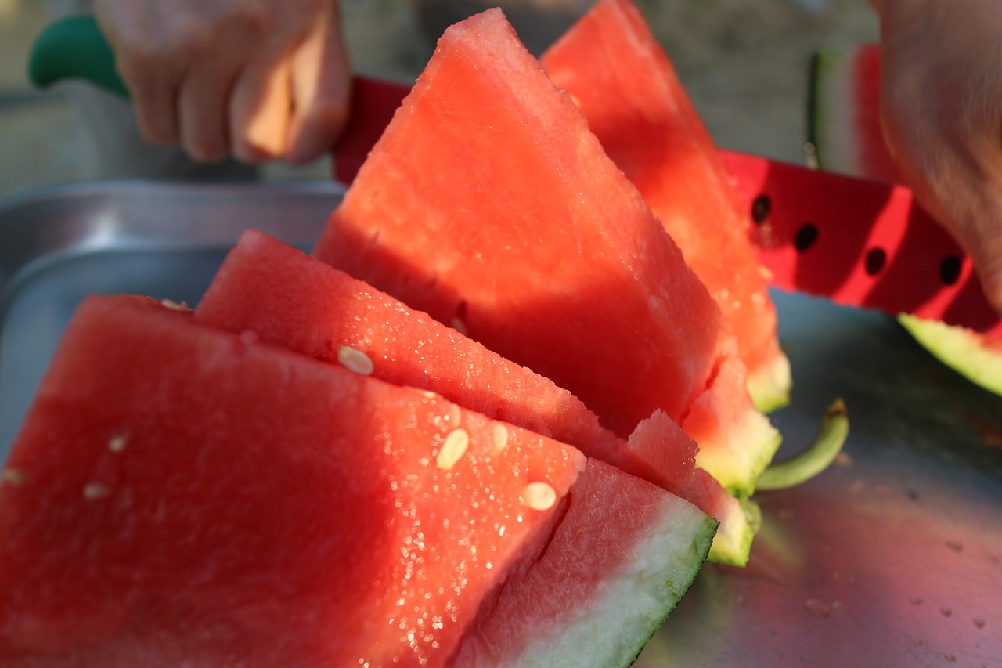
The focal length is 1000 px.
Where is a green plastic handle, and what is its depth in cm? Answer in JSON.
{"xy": [74, 55], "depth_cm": 42.9}
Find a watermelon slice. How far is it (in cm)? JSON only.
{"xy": [444, 366], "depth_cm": 26.8}
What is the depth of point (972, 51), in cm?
30.4
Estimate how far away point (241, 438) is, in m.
0.249
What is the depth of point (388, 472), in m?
0.257
